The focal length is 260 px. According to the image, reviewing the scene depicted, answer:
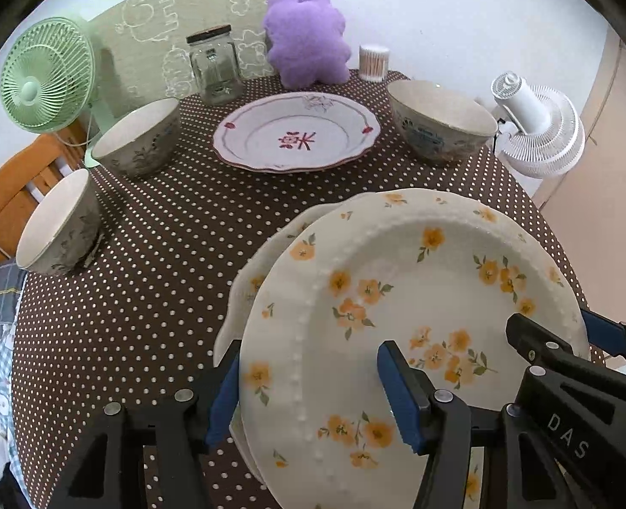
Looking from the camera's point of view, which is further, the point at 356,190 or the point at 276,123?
the point at 276,123

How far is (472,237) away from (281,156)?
0.197 metres

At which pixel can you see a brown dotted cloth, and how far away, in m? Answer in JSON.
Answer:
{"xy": [151, 277], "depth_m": 0.190}

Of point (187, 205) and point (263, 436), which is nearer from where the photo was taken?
point (263, 436)

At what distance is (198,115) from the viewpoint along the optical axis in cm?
35.1

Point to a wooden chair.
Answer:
[3, 201]

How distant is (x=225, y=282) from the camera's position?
0.185m

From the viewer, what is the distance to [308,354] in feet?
0.334

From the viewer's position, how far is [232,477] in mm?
110

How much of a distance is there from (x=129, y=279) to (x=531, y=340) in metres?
0.291

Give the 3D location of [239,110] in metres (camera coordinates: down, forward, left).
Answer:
(-0.176, 0.273, 0.088)

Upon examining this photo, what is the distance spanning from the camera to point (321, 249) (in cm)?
12.5

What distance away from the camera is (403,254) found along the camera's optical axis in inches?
5.45

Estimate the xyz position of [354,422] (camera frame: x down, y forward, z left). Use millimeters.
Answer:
(74, 97, -19)

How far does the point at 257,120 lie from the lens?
11.15 inches

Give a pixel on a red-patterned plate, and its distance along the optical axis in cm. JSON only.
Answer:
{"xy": [296, 132], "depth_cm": 28.1}

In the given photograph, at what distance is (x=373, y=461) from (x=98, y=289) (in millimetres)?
265

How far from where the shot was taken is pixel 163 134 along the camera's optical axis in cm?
22.4

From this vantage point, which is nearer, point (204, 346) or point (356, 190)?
point (204, 346)

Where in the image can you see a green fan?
(47, 77)

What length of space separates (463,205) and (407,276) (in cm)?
6.1
